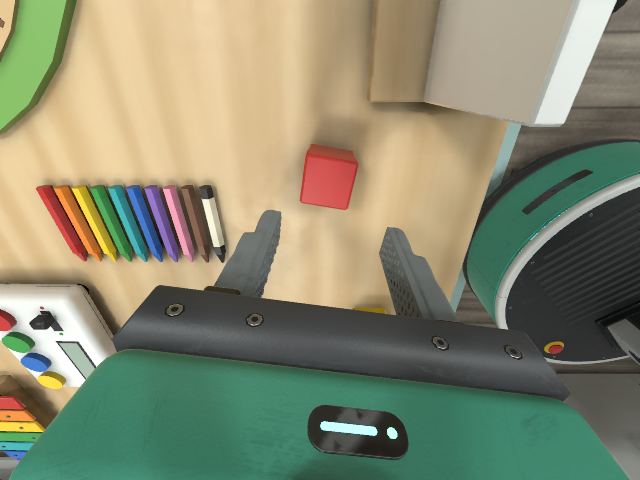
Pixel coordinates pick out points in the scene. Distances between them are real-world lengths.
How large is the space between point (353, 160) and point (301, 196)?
49 millimetres

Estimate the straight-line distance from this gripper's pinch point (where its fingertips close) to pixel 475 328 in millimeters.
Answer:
98

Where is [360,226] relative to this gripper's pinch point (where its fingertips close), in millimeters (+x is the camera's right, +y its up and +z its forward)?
(33, 9, 105)

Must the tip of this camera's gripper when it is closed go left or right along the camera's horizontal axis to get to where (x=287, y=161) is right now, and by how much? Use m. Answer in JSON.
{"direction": "left", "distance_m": 0.036}

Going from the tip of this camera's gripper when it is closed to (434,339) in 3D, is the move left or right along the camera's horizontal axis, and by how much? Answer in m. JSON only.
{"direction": "right", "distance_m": 0.024}

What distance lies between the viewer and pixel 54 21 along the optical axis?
18.5cm

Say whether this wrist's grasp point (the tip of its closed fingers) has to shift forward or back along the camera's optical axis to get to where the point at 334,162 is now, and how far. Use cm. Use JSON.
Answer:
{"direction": "forward", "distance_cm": 3.3}

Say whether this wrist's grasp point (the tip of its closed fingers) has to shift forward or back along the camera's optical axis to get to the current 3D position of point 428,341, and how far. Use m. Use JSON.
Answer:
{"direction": "back", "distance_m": 0.092}

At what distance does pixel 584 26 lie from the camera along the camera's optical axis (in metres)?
0.077

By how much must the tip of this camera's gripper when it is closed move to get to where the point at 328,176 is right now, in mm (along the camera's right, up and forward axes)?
(-1, 44, 39)

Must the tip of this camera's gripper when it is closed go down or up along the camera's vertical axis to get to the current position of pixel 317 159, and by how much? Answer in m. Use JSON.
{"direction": "up", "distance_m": 0.055}

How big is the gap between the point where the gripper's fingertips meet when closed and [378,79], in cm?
11.5

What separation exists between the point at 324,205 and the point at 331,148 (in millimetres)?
50

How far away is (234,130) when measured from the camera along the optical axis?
0.226m

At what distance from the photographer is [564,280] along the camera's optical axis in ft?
1.988

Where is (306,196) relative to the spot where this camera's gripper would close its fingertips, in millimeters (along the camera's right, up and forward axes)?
(-18, 30, 48)

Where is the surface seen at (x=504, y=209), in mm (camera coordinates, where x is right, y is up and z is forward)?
(464, 77, 674)

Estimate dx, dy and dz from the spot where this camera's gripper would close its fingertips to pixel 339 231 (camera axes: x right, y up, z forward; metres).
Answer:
(0.013, 0.004, 0.109)

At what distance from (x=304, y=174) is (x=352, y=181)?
0.122ft

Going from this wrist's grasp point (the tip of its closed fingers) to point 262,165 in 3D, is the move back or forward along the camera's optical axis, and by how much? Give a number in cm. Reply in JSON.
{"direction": "forward", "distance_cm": 7.6}
